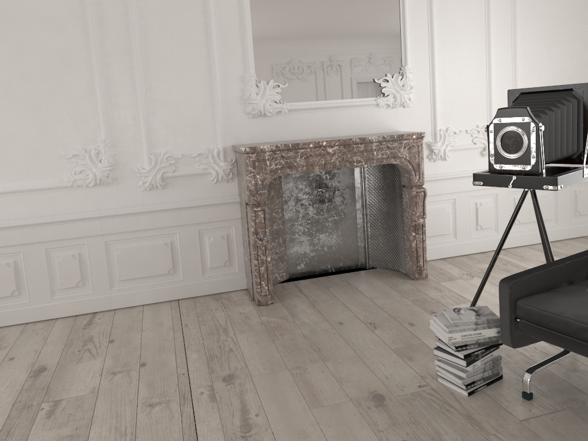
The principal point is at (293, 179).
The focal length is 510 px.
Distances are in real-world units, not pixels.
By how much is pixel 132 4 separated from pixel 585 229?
15.8ft

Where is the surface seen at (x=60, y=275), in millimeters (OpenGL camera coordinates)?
(-1813, -746, -3942)

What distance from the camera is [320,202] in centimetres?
458

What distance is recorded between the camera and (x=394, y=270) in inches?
180

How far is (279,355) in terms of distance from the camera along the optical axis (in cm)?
310

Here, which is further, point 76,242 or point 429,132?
point 429,132

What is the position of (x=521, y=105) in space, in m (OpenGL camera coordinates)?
(1.42, 0.47, -3.17)

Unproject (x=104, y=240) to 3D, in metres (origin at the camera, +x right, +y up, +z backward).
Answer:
(-1.50, -0.48, -4.01)

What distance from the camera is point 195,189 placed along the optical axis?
4168 millimetres

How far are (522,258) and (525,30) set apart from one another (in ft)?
7.09

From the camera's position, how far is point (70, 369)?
3114mm

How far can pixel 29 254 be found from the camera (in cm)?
388

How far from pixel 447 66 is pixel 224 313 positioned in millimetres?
2941

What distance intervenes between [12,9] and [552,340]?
13.2 feet

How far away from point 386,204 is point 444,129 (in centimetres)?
91

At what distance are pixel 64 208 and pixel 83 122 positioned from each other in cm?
68

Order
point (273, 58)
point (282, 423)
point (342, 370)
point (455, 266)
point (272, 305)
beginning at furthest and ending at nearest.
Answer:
point (455, 266), point (273, 58), point (272, 305), point (342, 370), point (282, 423)

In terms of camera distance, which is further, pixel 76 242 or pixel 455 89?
pixel 455 89

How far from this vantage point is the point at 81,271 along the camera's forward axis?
13.1 ft

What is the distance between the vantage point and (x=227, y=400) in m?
2.65

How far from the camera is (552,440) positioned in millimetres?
2165

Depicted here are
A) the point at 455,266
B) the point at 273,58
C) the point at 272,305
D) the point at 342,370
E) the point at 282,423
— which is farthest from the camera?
the point at 455,266

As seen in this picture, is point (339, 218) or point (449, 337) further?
point (339, 218)
